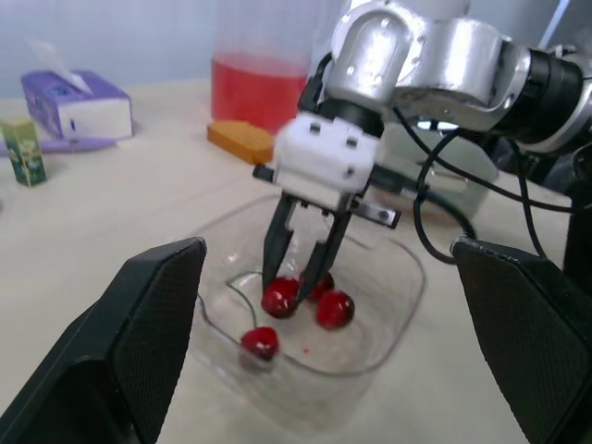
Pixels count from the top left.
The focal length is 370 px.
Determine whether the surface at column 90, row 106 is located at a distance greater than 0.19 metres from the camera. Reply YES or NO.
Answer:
YES
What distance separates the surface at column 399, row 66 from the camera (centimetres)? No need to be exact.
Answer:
~23 centimetres
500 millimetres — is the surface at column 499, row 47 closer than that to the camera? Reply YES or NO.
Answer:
YES
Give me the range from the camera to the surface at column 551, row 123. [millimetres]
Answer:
~257 millimetres
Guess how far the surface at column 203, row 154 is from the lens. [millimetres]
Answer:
~525 millimetres
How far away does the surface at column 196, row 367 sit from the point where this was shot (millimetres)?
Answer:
~244 millimetres
